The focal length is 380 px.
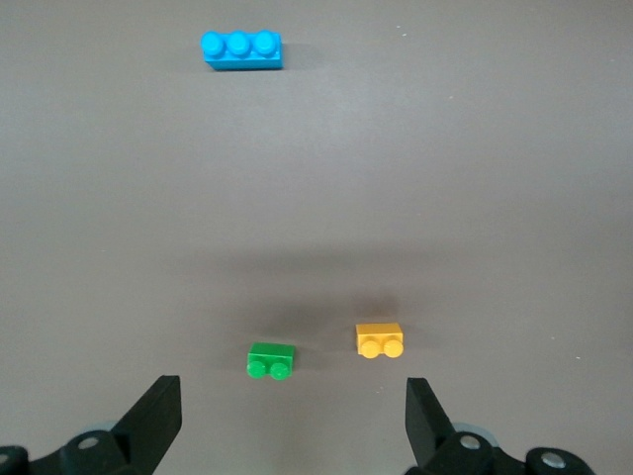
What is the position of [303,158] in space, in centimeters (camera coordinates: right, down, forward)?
(-2.2, -11.3, 52.4)

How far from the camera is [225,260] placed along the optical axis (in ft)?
1.809

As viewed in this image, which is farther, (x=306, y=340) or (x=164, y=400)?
(x=306, y=340)

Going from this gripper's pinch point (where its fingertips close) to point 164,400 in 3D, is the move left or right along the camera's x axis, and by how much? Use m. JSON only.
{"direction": "left", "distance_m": 0.045}

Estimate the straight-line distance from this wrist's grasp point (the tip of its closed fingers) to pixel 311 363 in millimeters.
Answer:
434

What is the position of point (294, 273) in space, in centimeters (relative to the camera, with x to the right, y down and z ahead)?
(-3.7, 4.6, 55.5)

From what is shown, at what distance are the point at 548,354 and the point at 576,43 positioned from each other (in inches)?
17.23

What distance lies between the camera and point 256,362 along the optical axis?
528 mm

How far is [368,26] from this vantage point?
0.493 meters

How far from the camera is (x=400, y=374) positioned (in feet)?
1.913

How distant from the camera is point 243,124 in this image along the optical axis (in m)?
0.516

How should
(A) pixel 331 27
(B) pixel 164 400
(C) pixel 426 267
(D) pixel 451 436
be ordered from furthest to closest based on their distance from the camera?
(C) pixel 426 267, (A) pixel 331 27, (B) pixel 164 400, (D) pixel 451 436

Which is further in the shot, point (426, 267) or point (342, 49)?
point (426, 267)

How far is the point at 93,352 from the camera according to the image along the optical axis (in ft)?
1.901

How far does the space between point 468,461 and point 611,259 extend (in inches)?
23.23

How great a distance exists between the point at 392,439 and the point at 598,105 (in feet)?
1.866

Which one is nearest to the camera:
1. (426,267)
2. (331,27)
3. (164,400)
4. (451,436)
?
(451,436)

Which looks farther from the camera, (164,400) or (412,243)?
(412,243)

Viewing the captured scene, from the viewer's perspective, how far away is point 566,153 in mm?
521

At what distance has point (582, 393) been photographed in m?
0.587

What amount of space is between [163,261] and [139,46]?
0.291 meters

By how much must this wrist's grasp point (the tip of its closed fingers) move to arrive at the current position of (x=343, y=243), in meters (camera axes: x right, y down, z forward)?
(0.045, -0.059, 0.382)

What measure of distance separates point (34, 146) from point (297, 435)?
22.48 inches

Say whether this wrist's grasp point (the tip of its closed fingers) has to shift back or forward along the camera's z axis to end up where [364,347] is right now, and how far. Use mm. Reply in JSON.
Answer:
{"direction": "forward", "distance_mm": 355}

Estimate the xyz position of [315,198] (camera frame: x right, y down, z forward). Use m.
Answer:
(-0.006, -0.060, 0.534)

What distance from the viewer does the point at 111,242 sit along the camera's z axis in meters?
0.547

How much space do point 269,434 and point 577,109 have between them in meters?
0.651
